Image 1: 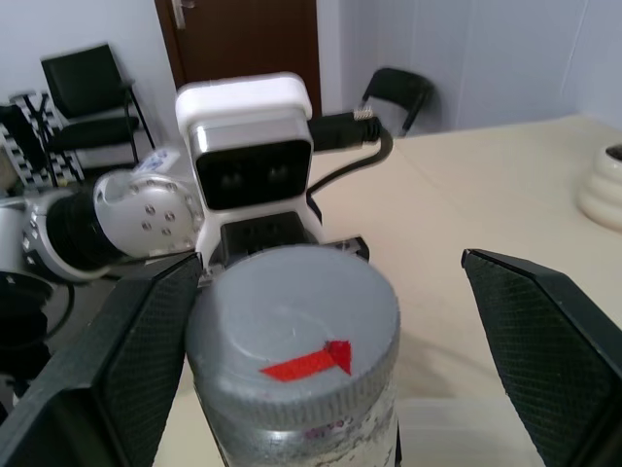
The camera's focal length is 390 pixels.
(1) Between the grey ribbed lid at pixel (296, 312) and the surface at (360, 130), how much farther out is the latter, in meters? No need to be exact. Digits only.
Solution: 0.09
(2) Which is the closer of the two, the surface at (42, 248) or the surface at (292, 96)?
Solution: surface at (292, 96)
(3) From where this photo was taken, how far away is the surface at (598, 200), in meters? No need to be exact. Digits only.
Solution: 0.44
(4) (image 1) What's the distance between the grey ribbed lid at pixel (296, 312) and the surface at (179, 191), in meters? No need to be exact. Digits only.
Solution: 0.17
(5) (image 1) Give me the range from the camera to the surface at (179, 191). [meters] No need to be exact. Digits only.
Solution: 0.23
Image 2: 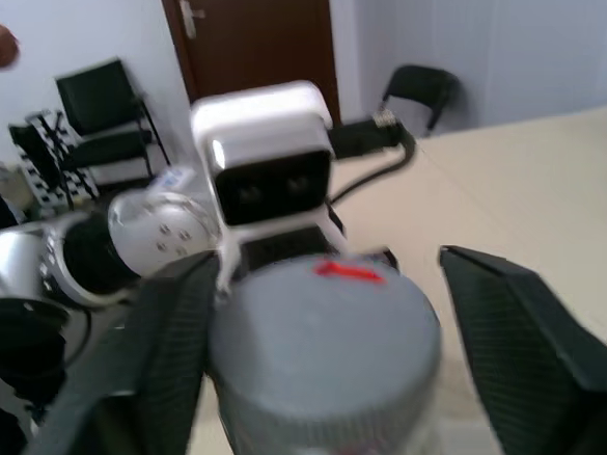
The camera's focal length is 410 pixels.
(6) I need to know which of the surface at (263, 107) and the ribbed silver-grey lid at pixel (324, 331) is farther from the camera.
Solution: surface at (263, 107)
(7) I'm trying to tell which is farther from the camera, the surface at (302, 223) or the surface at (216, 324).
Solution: surface at (302, 223)
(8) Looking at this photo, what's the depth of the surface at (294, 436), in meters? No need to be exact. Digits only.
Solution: 0.07
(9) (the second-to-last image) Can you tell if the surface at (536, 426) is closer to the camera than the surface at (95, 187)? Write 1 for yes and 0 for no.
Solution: 1
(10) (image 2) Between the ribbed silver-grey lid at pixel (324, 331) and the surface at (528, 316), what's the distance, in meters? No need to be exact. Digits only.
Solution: 0.04
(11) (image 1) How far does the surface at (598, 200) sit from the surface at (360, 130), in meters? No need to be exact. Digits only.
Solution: 0.41
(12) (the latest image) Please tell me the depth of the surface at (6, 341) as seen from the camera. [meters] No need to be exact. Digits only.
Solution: 0.27
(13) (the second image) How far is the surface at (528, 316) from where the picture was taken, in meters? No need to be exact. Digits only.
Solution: 0.07
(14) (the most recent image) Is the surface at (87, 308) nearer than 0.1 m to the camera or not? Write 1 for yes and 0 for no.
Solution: 0
